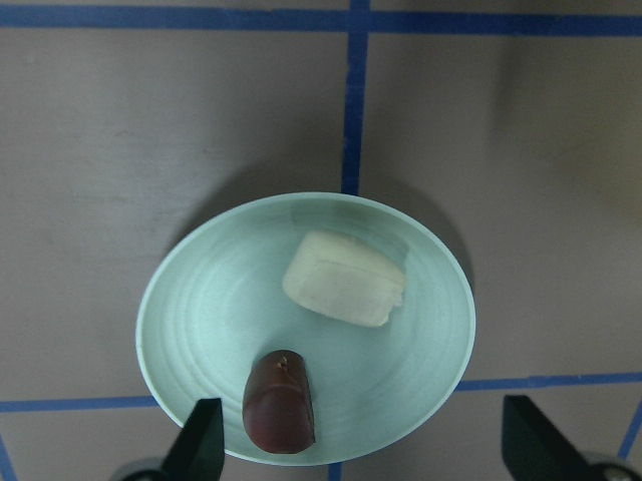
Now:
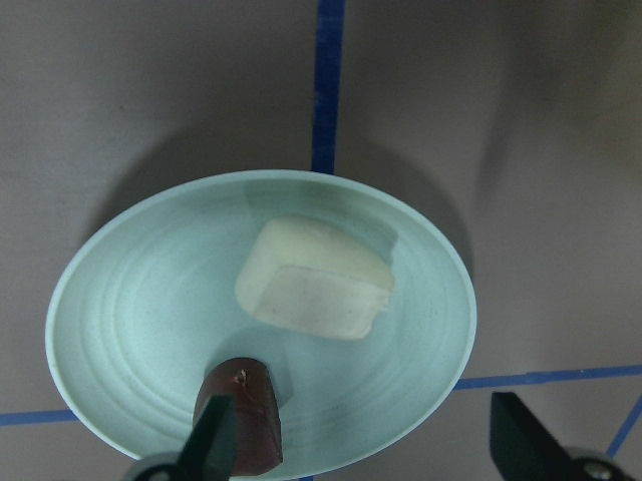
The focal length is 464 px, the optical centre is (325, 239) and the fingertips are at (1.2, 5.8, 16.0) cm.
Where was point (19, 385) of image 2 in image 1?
[105, 372]
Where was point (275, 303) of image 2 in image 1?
[313, 291]
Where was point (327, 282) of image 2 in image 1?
[353, 275]
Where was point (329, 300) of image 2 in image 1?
[355, 290]
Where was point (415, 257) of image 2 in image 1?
[424, 265]
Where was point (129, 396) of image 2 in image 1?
[191, 382]
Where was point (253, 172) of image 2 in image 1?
[298, 194]
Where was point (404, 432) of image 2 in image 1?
[419, 422]
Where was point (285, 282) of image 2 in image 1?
[321, 273]
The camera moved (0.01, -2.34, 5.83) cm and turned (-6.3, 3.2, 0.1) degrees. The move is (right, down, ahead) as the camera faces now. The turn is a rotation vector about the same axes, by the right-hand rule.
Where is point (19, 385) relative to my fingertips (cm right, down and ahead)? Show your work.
In image 1: (105, 372)
Lens distortion: small
With the camera's turn undone = (105, 372) rotated by (6.3, -3.2, -0.1) degrees = (79, 322)
Shift in y = 322 − 385 = -63 px
Pixels from centre = 322 − 239 = 83 px
Depth = (focal length × move down − pixels from centre × move ahead) / shift = (464 × (-2.34) − 83 × 5.83) / (-63) = (-1085.76 − 483.89) / (-63) = -1569.65 / (-63) = 24.9 cm
Right of the camera = (x − centre x) × depth / focal length = (19 − 325) × 24.9 / 464 = -16.4 cm
Down from the camera = (y − centre y) × depth / focal length = (385 − 239) × 24.9 / 464 = 7.8 cm
From the fingertips = (right, down, depth) − fingertips = (-16.4, 7.8, 24.9) − (1.2, 5.8, 16.0) = (-17.6, 2.0, 8.9) cm
Between the fingers? no
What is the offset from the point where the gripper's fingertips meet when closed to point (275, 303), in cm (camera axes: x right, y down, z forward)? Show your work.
In image 1: (313, 291)
Lens distortion: small
With the camera's turn undone = (313, 291) rotated by (6.3, -3.2, -0.1) degrees = (287, 240)
Shift in y = 240 − 303 = -63 px
Pixels from centre = 240 − 239 = 1 px
Depth = (focal length × move down − pixels from centre × move ahead) / shift = (464 × (-2.34) − 1 × 5.83) / (-63) = (-1085.76 − 5.83) / (-63) = -1091.59 / (-63) = 17.3 cm
Right of the camera = (x − centre x) × depth / focal length = (275 − 325) × 17.3 / 464 = -1.9 cm
Down from the camera = (y − centre y) × depth / focal length = (303 − 239) × 17.3 / 464 = 2.4 cm
From the fingertips = (right, down, depth) − fingertips = (-1.9, 2.4, 17.3) − (1.2, 5.8, 16.0) = (-3.1, -3.4, 1.3) cm
Between the fingers? no
